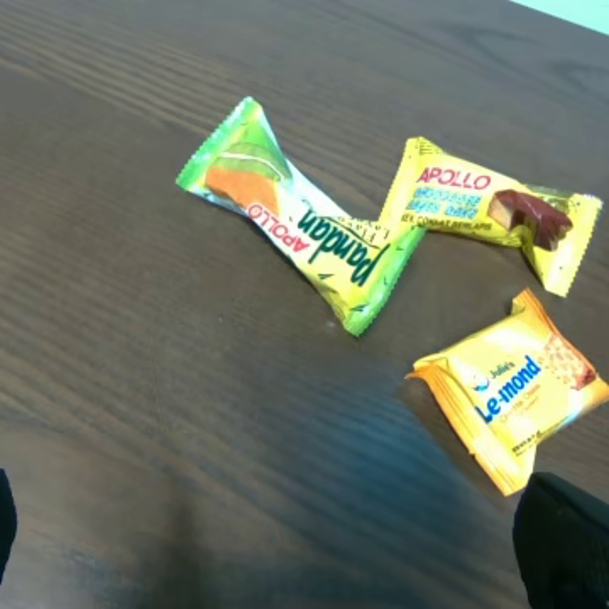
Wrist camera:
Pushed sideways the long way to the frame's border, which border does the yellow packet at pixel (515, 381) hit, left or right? Left
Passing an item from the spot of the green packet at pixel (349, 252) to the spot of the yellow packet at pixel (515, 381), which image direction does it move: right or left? Right
